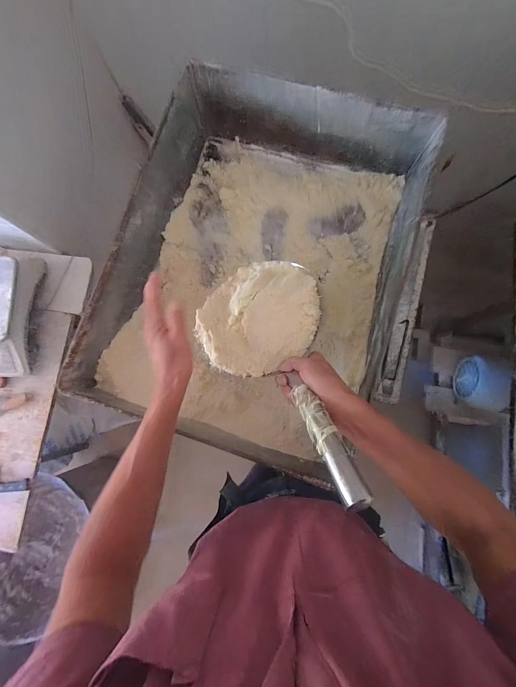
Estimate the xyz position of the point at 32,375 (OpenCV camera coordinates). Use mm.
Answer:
(-618, 87, 778)

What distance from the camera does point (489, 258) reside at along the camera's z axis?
3.520ft

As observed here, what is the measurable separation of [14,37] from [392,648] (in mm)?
1169

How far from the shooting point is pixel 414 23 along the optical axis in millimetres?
993

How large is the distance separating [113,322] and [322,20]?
3.335 ft

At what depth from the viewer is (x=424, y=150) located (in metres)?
0.59

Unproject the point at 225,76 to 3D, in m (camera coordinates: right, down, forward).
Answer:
(-0.065, -0.544, 0.576)

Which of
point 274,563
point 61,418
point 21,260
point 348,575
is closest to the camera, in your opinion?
point 348,575

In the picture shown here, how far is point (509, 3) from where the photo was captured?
0.81 m

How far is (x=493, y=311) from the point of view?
107.1cm

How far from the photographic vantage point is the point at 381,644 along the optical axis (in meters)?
0.19

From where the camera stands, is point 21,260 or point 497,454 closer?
point 21,260

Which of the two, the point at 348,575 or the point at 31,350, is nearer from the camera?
the point at 348,575

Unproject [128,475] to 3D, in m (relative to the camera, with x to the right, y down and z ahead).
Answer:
(-0.172, 0.175, 0.375)

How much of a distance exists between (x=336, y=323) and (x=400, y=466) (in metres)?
0.29

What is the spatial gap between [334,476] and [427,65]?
145.3 cm

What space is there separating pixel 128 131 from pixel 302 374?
3.852ft

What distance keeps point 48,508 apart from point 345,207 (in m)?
1.52

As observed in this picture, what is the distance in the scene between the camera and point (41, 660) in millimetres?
238

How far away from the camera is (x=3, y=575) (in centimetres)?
103.4

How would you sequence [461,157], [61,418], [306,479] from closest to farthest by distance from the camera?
[306,479] < [461,157] < [61,418]

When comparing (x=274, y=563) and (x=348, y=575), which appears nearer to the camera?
(x=348, y=575)

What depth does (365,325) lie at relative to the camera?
58.1cm
